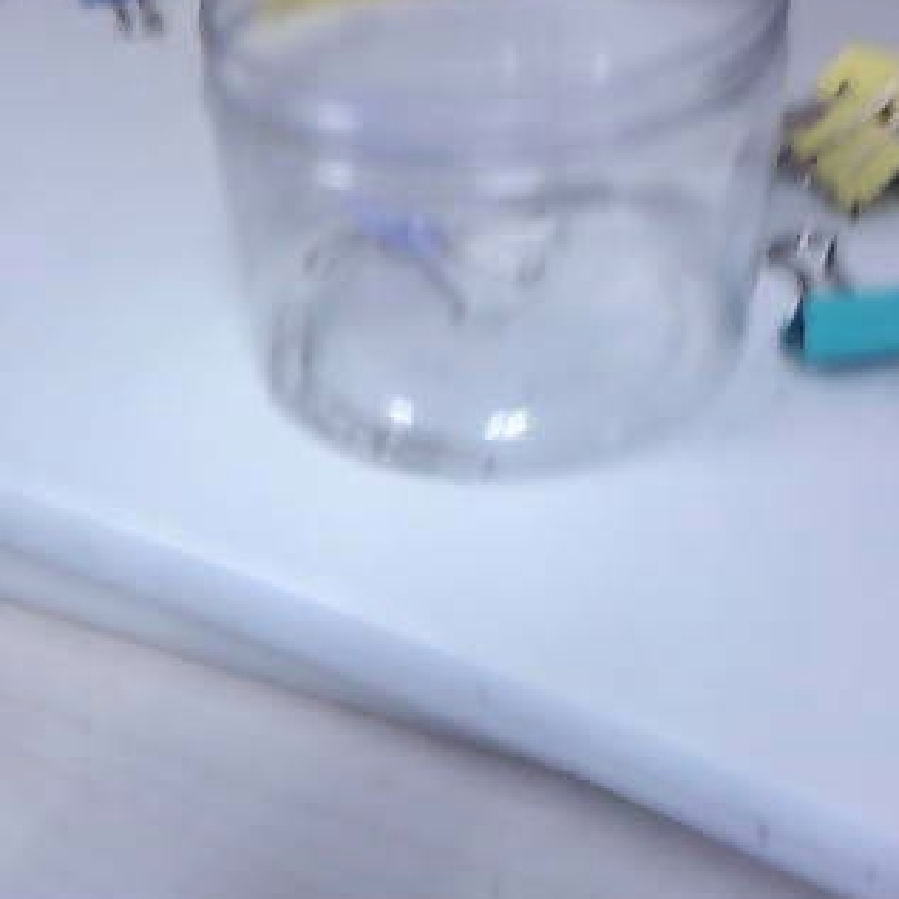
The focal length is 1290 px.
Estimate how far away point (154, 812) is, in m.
0.255
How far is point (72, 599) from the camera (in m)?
0.275
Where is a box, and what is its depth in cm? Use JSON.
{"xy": [492, 211], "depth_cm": 20.0}
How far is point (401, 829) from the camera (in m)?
0.248
